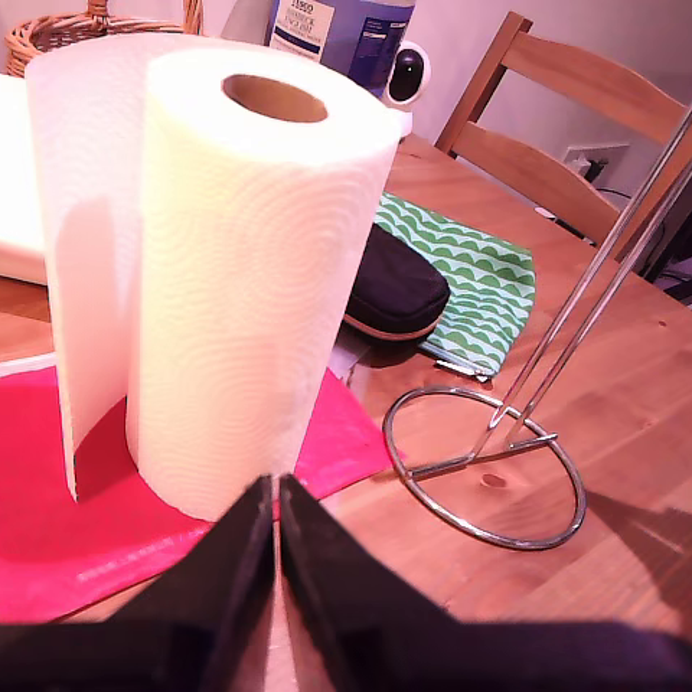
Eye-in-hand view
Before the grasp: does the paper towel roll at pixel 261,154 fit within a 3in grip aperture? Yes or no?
no
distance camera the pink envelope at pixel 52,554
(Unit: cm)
31cm
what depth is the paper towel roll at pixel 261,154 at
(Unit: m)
0.21m
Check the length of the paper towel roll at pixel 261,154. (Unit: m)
0.21m
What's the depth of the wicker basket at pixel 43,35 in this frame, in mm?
570mm
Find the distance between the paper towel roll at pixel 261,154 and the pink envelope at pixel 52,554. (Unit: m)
0.22m
